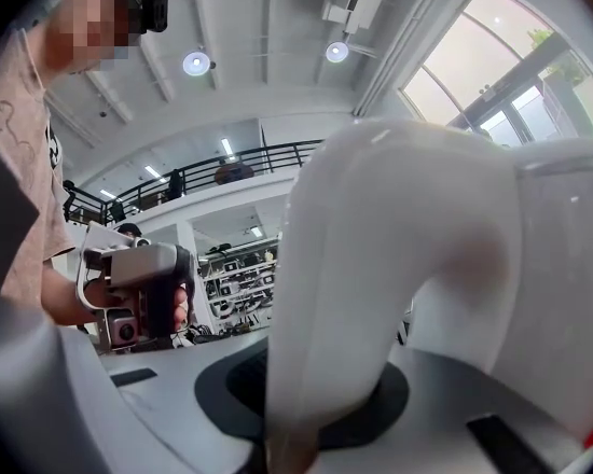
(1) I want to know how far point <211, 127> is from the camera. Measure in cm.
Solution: ~335.5 cm.
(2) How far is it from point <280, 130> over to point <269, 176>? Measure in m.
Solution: ~1.339 m.
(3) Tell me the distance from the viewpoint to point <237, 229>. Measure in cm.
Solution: ~394.6 cm.
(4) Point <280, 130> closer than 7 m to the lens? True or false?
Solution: True.
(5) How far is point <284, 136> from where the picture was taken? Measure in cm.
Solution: ~311.9 cm.
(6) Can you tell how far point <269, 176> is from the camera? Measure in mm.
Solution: ~2667 mm.
